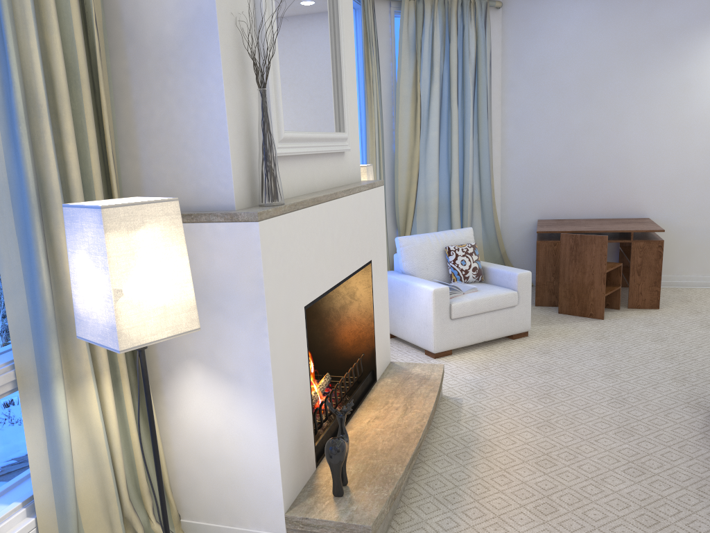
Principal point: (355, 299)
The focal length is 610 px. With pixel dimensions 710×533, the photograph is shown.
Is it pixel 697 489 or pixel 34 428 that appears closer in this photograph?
pixel 34 428

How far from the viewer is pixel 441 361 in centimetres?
376

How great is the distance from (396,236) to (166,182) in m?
3.37

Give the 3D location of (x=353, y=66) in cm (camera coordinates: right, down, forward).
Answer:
(-1, -109, 289)

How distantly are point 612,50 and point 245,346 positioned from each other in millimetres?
4501

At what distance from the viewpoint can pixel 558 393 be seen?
3.21 m

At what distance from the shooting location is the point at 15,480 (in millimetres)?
1570

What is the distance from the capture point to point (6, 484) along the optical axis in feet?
5.06

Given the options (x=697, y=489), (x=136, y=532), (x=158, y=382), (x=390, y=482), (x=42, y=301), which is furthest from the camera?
(x=697, y=489)

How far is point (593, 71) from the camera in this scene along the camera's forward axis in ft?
16.6

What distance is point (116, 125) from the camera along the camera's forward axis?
1787 millimetres

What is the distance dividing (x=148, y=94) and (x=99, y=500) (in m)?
1.17

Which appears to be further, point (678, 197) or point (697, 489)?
point (678, 197)

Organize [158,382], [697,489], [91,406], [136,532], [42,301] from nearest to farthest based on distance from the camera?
1. [42,301]
2. [91,406]
3. [136,532]
4. [158,382]
5. [697,489]

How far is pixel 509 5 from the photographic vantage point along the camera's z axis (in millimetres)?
5110

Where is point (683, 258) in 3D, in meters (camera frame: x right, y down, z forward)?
(2.78, -0.35, 5.20)

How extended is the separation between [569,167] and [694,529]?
3.81 m

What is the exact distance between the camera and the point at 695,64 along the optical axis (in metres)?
4.83

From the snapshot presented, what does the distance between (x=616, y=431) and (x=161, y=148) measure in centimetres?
224

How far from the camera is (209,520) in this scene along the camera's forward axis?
205 cm

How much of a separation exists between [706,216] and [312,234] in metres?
4.25

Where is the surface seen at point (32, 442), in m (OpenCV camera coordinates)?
(-0.83, 0.37, 1.57)

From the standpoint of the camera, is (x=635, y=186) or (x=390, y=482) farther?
(x=635, y=186)
